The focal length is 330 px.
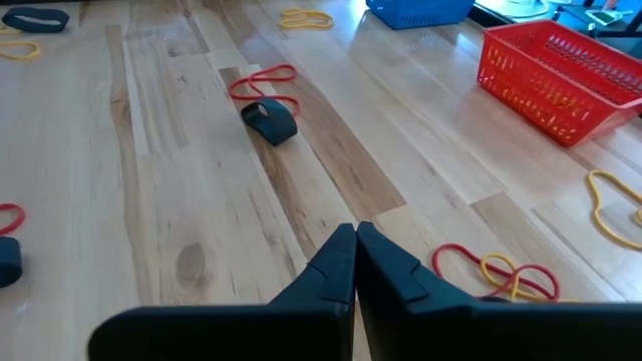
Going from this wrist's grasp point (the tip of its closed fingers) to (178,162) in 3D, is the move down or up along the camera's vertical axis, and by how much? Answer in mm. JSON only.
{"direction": "up", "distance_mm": 32}

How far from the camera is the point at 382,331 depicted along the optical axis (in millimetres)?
71

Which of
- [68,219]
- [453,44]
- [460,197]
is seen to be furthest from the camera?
[453,44]

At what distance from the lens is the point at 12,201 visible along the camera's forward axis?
8.38 inches

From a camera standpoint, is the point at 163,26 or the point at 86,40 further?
the point at 163,26

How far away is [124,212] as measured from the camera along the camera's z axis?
21.5 cm

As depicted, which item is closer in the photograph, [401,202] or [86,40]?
[401,202]

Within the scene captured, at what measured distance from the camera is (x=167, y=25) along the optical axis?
0.407 m

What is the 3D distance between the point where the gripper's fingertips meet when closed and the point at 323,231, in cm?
11.3

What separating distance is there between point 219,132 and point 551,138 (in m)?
0.314

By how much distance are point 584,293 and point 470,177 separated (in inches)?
4.23

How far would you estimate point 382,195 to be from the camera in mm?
247

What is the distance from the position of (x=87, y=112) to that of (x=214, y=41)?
16.9 cm

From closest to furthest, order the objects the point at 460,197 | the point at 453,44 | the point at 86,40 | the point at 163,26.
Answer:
the point at 460,197
the point at 86,40
the point at 163,26
the point at 453,44

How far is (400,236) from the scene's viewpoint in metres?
0.223

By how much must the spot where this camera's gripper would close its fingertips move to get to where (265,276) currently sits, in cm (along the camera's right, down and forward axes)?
(-4.8, 3.9, 8.5)

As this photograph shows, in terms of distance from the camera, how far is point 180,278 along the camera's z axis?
0.188m

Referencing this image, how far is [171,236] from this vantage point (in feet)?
0.676

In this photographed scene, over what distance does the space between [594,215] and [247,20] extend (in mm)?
440

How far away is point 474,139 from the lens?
1.000 feet

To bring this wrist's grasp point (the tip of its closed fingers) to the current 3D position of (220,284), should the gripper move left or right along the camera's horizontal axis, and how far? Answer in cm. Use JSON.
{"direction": "left", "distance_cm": 7.3}

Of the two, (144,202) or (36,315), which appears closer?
(36,315)

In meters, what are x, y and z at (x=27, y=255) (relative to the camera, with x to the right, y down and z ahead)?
(-0.176, 0.044, 0.189)

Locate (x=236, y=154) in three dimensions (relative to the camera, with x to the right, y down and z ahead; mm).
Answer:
(-73, -21, 262)

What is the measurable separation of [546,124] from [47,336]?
408 mm

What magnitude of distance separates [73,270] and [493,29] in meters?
0.416

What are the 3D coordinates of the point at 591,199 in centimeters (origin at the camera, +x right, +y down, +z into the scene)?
(21.7, 1.5, 26.6)
